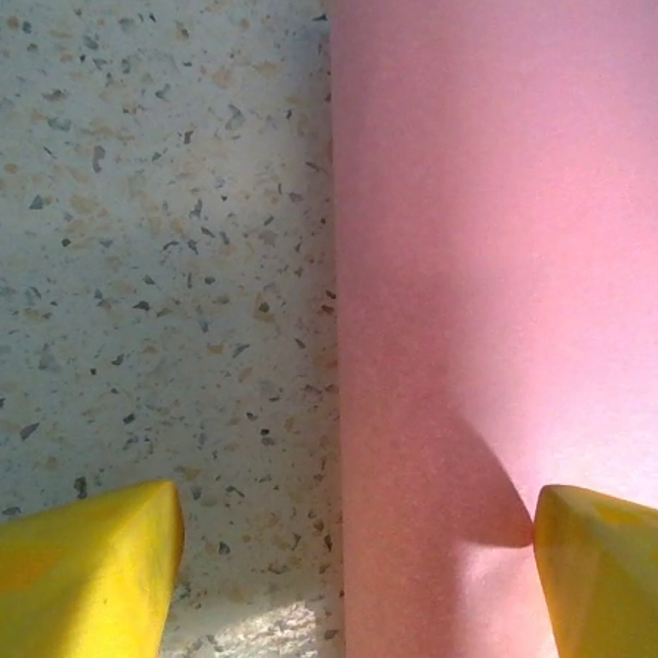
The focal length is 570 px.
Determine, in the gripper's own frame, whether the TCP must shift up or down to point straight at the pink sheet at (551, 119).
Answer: up
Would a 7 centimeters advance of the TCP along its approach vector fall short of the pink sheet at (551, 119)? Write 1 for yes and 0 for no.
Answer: 0
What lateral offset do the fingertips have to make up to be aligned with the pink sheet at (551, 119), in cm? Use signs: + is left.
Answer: -3.5
